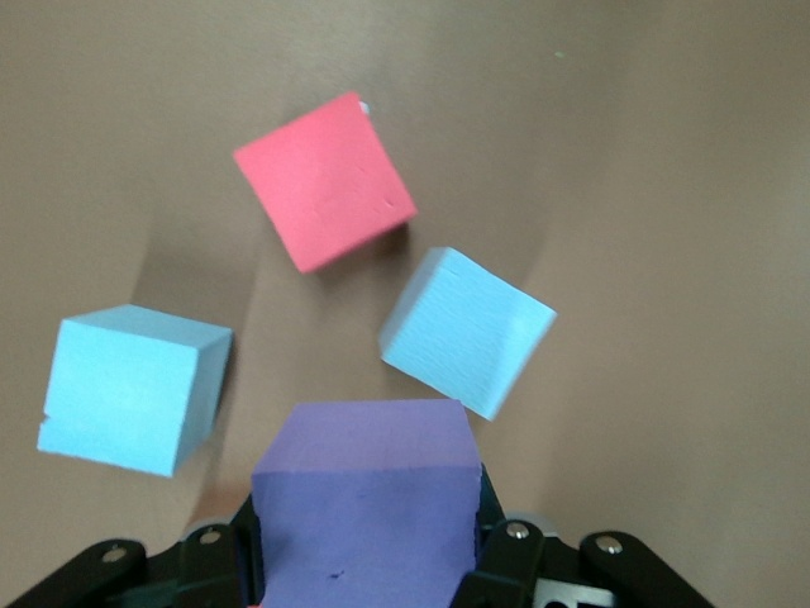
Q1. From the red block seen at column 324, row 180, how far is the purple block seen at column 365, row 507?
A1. 14.2 centimetres.

